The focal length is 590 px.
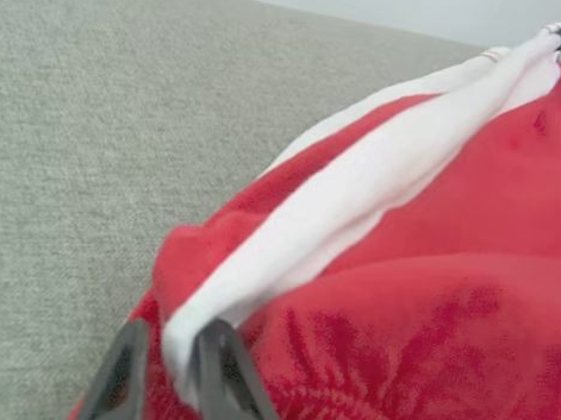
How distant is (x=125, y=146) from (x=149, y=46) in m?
0.058

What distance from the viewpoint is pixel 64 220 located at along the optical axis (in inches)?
4.68

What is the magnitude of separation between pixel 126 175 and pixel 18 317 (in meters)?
0.050

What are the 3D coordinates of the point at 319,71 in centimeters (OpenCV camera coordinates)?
(1.3, -5.1, 23.3)

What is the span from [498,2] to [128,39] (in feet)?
1.471

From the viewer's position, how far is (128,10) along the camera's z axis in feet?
0.674

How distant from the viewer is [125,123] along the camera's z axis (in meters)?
0.153

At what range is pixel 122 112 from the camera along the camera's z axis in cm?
15.6

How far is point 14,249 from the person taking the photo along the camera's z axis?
0.354 ft

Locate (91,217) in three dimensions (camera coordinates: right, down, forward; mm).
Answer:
(-41, 1, 123)

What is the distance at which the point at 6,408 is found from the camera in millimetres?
86

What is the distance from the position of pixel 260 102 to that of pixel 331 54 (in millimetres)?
72

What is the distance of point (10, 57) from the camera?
0.152m

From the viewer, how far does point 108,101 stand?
0.157 meters

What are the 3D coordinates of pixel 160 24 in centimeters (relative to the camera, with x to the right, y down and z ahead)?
(-4.2, -6.5, 20.7)

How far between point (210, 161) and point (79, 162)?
3.7 cm

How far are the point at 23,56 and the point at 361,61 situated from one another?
149mm

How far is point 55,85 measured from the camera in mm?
152
